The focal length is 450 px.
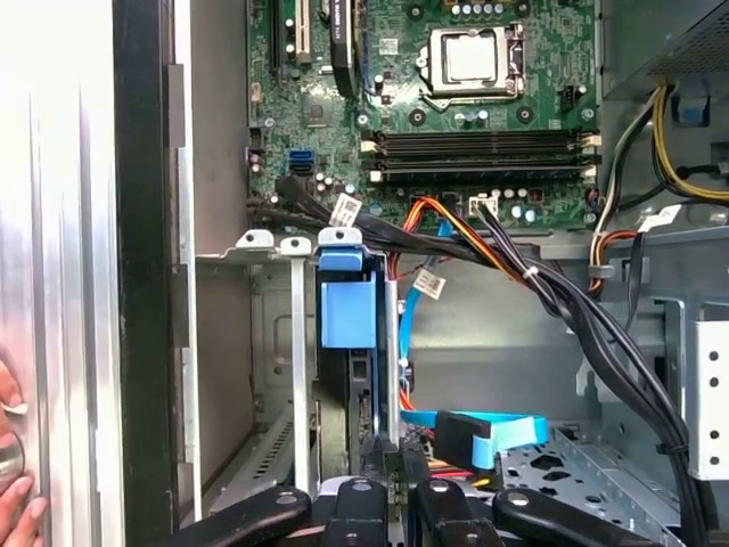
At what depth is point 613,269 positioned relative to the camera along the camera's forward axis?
28.1 centimetres

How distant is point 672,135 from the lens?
32.2 cm

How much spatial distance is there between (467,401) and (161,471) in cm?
22.9

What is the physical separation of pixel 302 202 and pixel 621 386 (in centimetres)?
19.2

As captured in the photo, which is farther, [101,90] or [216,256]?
[101,90]

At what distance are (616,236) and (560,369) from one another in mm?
106

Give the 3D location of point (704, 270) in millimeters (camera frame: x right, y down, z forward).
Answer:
(162, -4, 212)

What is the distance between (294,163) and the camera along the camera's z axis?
315 millimetres

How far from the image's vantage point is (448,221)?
0.28 metres

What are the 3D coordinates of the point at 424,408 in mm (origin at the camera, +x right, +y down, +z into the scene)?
(45, 98, 338)

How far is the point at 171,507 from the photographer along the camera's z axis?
0.17 meters

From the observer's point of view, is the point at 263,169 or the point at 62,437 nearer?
the point at 263,169

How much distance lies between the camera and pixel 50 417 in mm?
348

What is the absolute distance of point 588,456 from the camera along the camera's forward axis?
0.968 feet

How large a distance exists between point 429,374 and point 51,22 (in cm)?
39.5

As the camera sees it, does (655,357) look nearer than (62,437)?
Yes

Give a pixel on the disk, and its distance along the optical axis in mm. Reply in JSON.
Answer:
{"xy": [346, 313], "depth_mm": 180}

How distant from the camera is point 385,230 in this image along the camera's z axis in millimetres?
253
